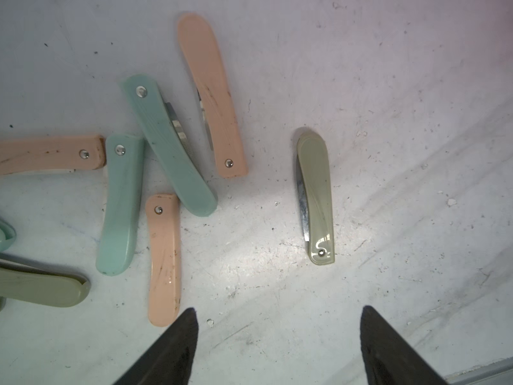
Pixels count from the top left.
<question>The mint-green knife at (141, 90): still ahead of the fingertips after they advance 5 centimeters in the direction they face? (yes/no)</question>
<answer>yes</answer>
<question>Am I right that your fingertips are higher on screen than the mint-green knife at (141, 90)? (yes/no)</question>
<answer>no</answer>
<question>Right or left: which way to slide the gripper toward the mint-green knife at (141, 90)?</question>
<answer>left</answer>
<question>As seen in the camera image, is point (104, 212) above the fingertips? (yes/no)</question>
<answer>yes</answer>
